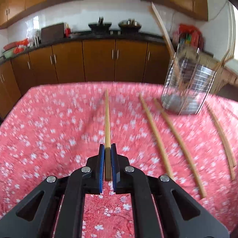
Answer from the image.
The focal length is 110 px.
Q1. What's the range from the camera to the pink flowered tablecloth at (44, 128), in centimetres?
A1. ~19.1 centimetres

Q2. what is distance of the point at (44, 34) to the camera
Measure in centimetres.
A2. ~108.3 centimetres

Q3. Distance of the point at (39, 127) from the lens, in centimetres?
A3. ~19.0 centimetres

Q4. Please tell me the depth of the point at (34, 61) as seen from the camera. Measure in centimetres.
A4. ~97.9 centimetres

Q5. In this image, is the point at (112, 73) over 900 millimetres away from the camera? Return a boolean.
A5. True

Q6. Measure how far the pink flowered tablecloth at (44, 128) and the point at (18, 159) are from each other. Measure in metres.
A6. ~0.086 metres

